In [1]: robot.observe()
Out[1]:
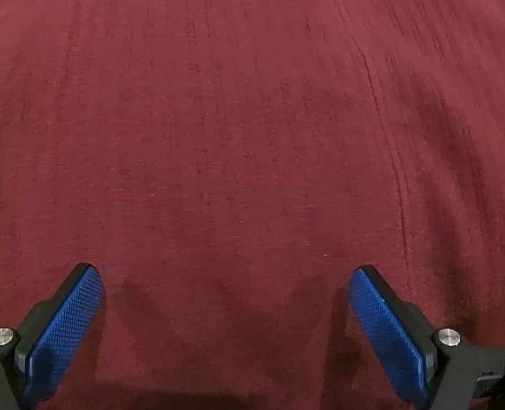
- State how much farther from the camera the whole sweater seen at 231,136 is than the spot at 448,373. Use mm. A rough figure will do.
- 82 mm
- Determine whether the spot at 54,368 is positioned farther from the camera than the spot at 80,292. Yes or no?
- No
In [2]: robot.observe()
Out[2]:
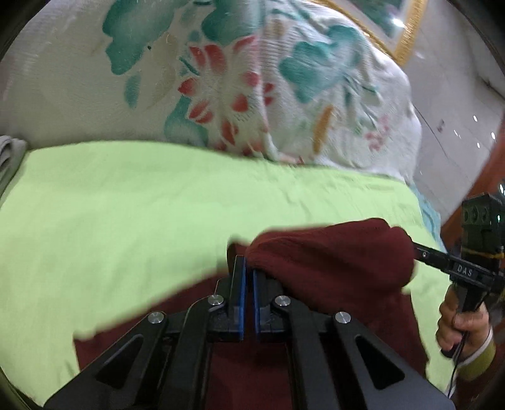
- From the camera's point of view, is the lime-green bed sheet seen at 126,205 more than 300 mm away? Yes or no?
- No
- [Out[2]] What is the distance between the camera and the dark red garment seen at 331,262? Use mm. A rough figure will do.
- 114 mm
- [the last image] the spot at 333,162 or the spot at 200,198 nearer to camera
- The spot at 200,198
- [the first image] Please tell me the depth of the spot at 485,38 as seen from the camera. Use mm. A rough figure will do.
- 165 mm
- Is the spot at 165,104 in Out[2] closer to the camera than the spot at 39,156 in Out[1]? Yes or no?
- No
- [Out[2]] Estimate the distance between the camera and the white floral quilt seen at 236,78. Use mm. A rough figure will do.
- 257 mm
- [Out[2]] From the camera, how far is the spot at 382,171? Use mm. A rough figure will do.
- 568 mm
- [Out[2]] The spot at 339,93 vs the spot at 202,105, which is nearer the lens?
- The spot at 202,105
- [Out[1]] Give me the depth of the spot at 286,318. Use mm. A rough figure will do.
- 125 mm
